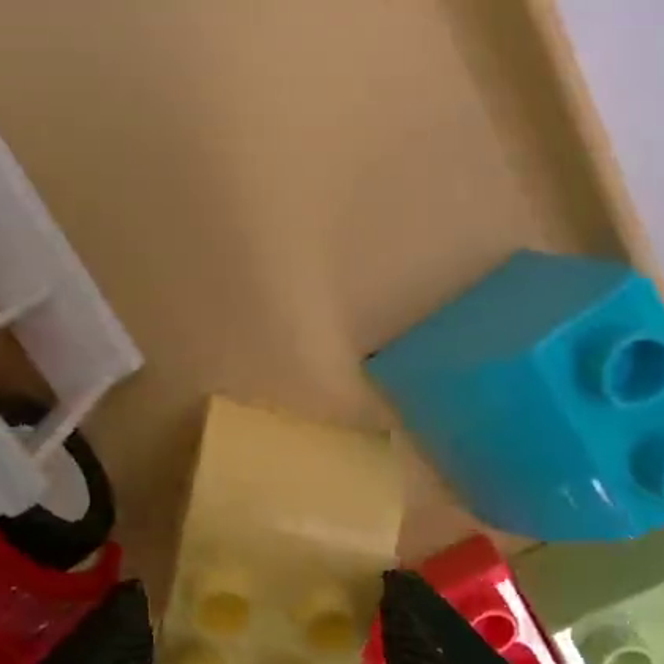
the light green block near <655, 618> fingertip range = 6.2 centimetres
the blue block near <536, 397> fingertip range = 5.0 centimetres
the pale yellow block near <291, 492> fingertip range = 2.0 centimetres
